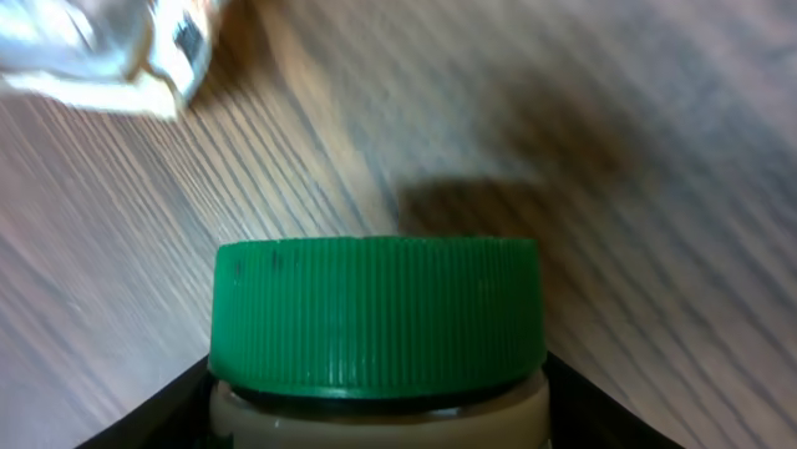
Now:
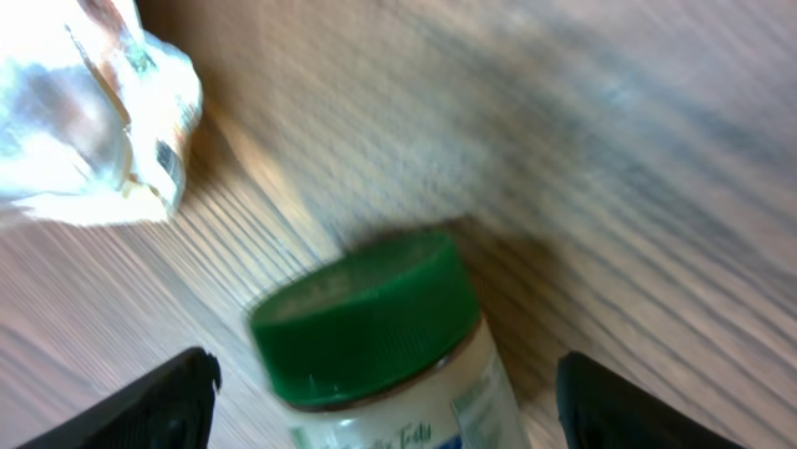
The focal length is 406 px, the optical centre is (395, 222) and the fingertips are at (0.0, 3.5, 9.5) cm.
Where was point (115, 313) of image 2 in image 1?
[101, 222]
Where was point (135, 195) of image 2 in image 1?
[147, 87]
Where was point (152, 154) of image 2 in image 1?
[173, 33]
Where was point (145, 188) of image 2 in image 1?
[160, 82]
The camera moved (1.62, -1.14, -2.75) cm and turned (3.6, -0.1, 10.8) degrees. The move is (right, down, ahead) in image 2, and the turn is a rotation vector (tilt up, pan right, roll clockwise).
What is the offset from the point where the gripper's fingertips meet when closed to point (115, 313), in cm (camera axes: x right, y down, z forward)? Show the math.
In image 1: (101, 222)
Lens distortion: small, but the shift is too small to rely on once the turn is undone
Depth by eye ≈ 19.8 cm
Right of the camera ≈ -13.8 cm
Down from the camera ≈ 4.5 cm
From the fingertips = (right, down, depth) - fingertips = (-13.8, 4.5, 19.8) - (0.0, 3.5, 9.5) = (-13.8, 1.0, 10.3) cm
If I closed now, would that point be between the fingertips? no
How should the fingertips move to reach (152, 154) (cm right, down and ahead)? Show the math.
In image 1: (173, 33)
Lens distortion: small
Corrected for the turn = (173, 33) rotated by (-3.6, 0.1, -10.8) degrees = (151, 106)
Disparity in y = 106 - 154 = -48 px
Pixels from centre = 106 - 222 = -116 px
Depth = (focal length × move down - pixels from centre × move ahead) / disparity = (406 × (-1.14) - (-116) × (-2.75)) / (-48) = (-462.84 - 319) / (-48) = -781.84 / (-48) = 16.3 cm
Right of the camera = (x - centre x) × depth / focal length = (152 - 395) × 16.3 / 406 = -9.8 cm
Down from the camera = (y - centre y) × depth / focal length = (154 - 222) × 16.3 / 406 = -2.7 cm
From the fingertips = (right, down, depth) - fingertips = (-9.8, -2.7, 16.3) - (0.0, 3.5, 9.5) = (-9.8, -6.2, 6.8) cm
If I closed now, would that point be between the fingertips? no
